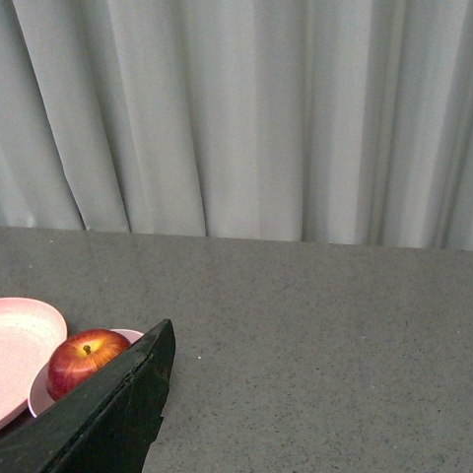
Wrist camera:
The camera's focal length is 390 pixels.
For the fingertips to meet the apple, what sideways, vertical and forward/back shift is required? Roughly is fine.

Expressed in the hand's own frame, the displacement to the apple is 203 mm to the left, 202 mm down and 189 mm forward.

